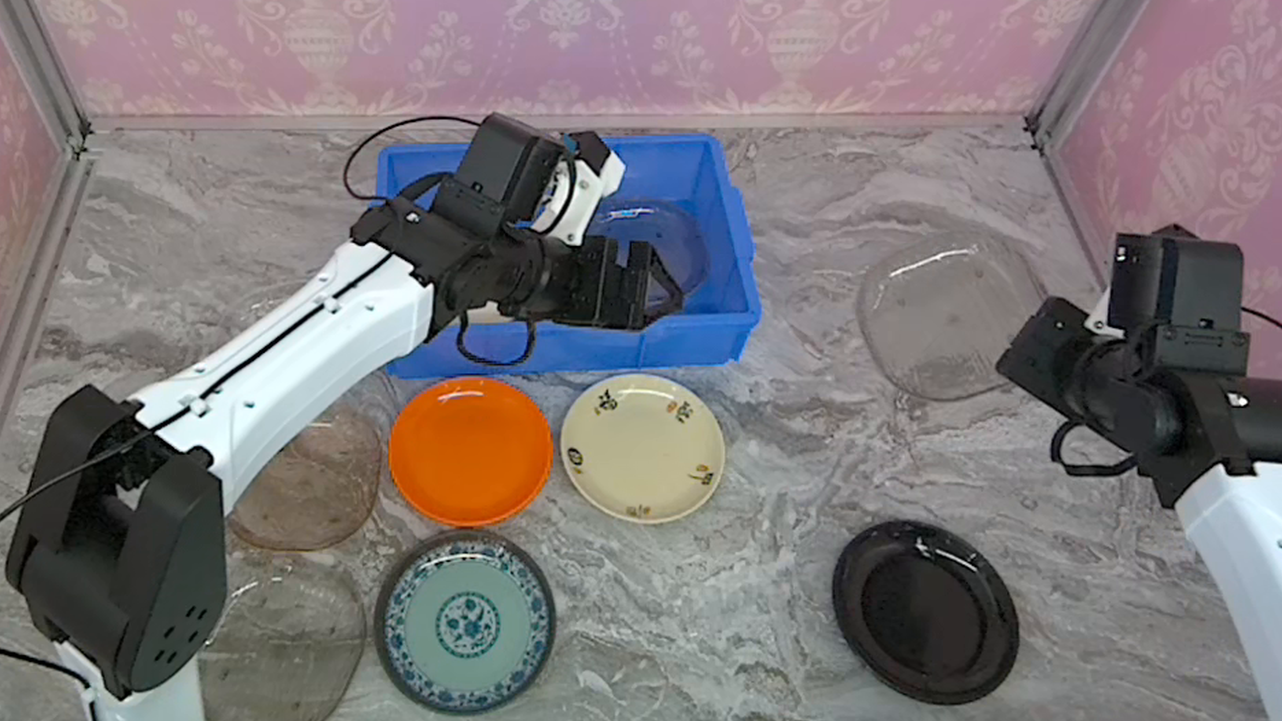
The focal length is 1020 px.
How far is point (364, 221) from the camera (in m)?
0.625
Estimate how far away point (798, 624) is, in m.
0.861
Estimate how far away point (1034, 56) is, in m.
1.199
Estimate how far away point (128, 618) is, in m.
0.472
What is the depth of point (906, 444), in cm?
96.9
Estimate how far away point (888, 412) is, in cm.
98.7
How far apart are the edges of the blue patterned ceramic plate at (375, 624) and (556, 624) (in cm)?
15.2
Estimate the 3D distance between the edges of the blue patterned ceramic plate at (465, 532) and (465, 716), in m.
0.147
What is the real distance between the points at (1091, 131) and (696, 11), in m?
0.497
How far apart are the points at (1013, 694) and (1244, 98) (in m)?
0.588
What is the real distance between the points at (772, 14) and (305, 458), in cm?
69.5
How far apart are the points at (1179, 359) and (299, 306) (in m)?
0.494
